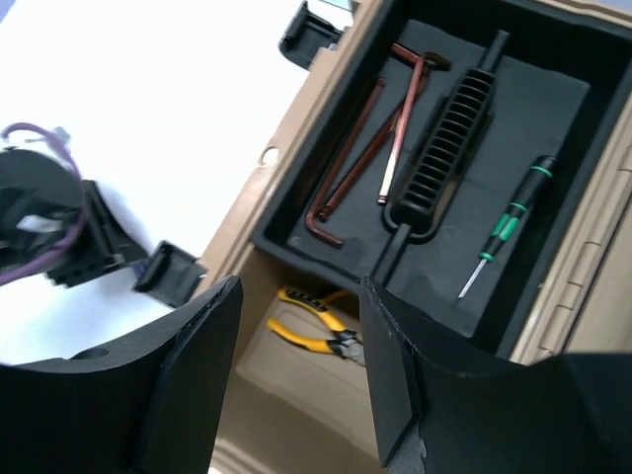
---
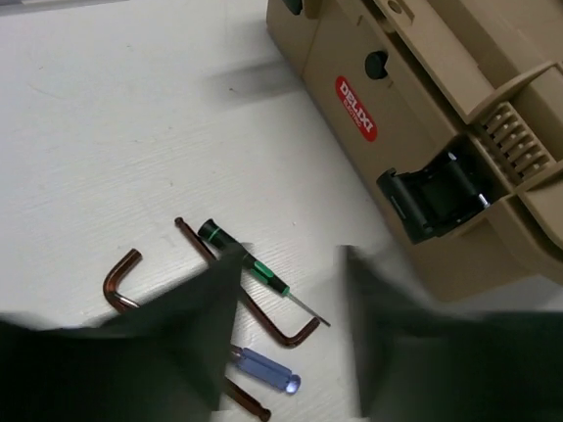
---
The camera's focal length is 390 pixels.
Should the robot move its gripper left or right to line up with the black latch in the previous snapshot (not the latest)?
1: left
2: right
1: left
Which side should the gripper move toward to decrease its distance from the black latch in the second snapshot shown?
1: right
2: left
1: right
